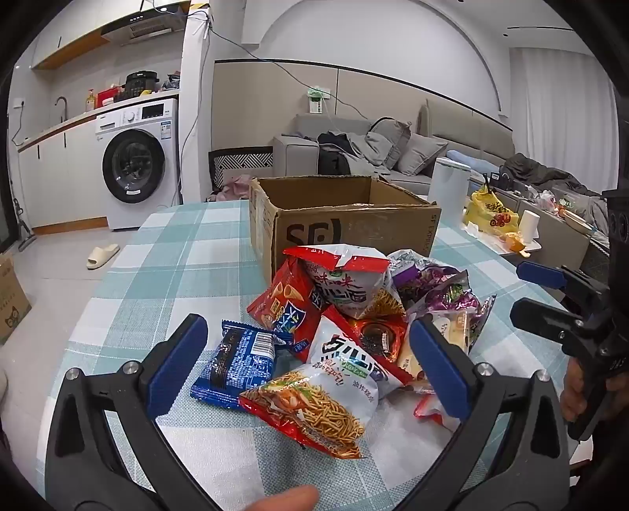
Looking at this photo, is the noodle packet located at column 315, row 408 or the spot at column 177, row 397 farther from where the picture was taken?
the spot at column 177, row 397
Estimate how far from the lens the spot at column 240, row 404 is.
~175 mm
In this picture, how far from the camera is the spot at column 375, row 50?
~2037 mm
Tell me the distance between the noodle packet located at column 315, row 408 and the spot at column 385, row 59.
~3148 mm
